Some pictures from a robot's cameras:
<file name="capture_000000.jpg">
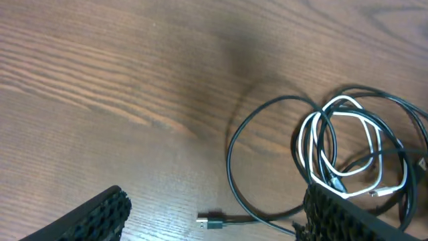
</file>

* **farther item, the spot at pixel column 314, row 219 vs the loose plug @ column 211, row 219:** loose plug @ column 211, row 219
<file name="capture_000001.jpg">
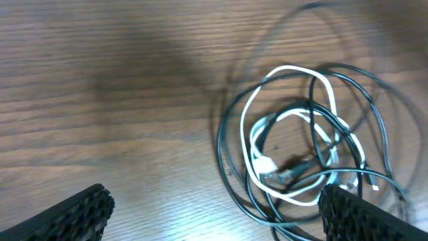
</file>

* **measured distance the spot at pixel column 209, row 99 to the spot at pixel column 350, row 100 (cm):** 18
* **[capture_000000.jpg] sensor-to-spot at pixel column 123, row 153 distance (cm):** 26
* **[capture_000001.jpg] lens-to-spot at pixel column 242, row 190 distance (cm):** 22
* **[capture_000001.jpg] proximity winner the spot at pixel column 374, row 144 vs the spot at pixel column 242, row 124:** spot at pixel column 242, row 124
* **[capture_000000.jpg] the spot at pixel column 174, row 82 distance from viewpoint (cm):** 28
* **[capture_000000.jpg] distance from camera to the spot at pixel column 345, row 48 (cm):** 31
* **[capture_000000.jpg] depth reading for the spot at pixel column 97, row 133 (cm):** 26
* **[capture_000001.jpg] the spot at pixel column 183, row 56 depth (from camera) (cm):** 23
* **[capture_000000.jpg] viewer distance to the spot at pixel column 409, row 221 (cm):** 27
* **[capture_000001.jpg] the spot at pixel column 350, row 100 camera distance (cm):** 27
